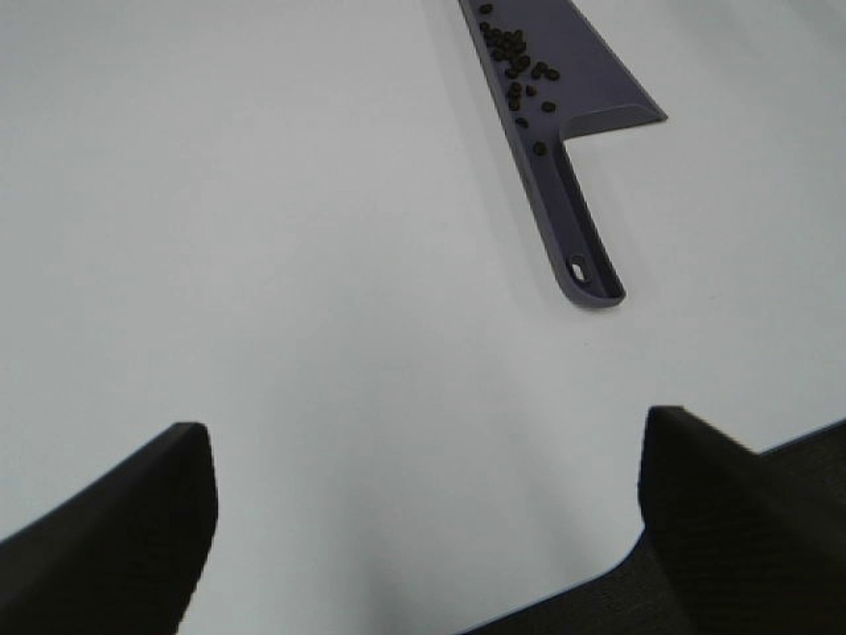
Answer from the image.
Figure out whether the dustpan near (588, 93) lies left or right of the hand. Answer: Right
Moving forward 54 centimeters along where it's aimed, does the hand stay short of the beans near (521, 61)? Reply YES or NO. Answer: NO
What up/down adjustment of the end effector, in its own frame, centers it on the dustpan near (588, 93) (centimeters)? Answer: Up: 3.7 centimeters
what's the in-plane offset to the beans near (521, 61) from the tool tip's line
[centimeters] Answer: Right: 7.8 centimeters, then up: 5.8 centimeters
